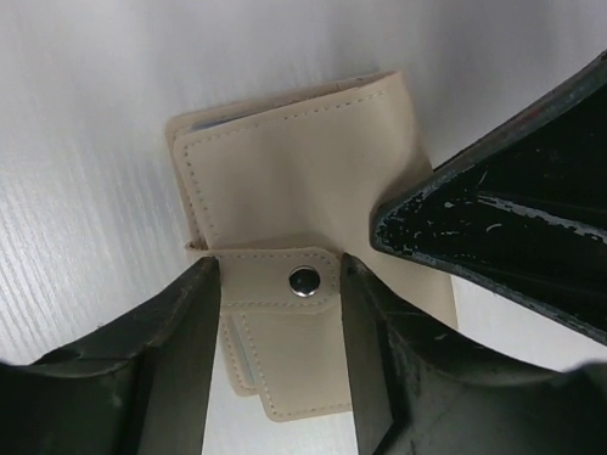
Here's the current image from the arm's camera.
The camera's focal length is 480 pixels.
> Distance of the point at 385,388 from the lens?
Its depth is about 89 mm.
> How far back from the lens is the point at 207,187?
Somewhere near 145 mm.
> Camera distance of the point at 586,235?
Maybe 111 mm.
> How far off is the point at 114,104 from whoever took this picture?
It's about 149 mm away.
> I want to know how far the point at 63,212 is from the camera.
The point at 63,212 sits about 153 mm away.
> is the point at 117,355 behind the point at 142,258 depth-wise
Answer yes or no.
no
